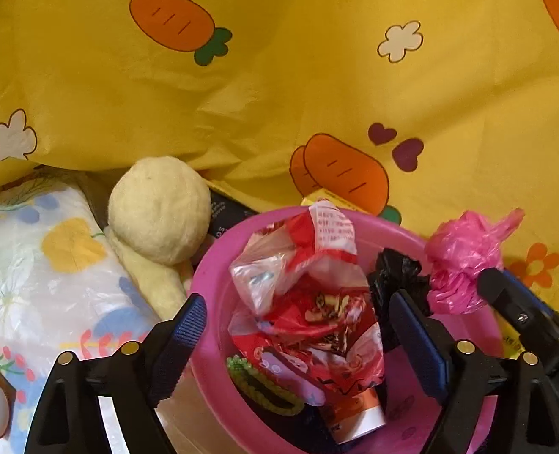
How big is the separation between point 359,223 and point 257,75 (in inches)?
11.46

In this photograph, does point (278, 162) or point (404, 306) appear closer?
point (404, 306)

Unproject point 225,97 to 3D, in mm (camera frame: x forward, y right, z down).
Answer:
(375, -91, -210)

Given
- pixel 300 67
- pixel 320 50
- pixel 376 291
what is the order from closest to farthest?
pixel 376 291 → pixel 320 50 → pixel 300 67

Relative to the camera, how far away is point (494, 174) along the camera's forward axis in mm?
232

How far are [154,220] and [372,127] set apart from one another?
0.921 ft

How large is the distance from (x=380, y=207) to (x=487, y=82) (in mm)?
240

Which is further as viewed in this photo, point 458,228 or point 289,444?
point 458,228

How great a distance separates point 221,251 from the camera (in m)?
0.17

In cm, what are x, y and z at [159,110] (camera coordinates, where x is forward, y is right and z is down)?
(33.0, -18.4, -17.4)

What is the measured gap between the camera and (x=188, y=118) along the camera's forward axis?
0.38 meters

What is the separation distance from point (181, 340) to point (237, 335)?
0.271ft

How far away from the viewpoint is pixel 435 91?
0.23 metres

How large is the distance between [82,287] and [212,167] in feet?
1.07

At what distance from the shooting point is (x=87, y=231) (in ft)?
0.72

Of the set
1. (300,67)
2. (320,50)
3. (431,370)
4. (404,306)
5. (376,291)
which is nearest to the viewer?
(431,370)

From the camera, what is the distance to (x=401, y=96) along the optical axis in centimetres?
25.4

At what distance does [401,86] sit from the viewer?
0.25 metres

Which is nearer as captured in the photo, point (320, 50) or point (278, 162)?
point (320, 50)

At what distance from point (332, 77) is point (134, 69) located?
0.912 feet

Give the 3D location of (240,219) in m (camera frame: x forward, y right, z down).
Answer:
(0.425, -0.064, -0.012)

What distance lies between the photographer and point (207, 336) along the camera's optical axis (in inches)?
4.67

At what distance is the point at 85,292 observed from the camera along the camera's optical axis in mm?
175
